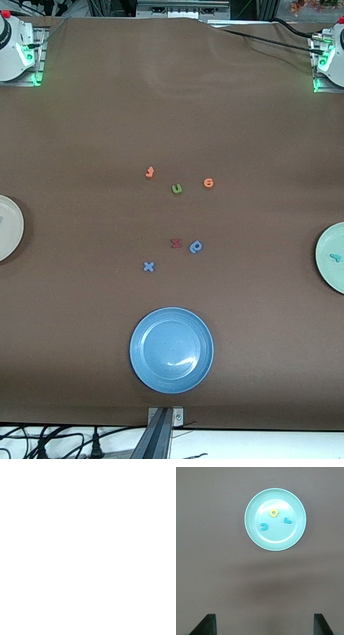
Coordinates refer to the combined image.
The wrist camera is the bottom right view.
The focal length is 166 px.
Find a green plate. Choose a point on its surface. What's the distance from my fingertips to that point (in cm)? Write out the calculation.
Where the fingertips would meet: pixel (265, 617), depth: about 16.4 cm
Green plate: pixel (255, 533), depth: about 55.1 cm
Forward = object depth - fingertip depth = 55.1 - 16.4 = 38.7 cm
Right of the fingertips: about -5.7 cm
Down from the fingertips: about -13.2 cm
Distance = sqrt(forward^2 + right^2 + down^2) = sqrt(38.7^2 + (-5.7)^2 + (-13.2)^2) = 41.3 cm
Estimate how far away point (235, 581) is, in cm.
59.5
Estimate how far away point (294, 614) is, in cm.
61.8
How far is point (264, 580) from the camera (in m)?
0.594
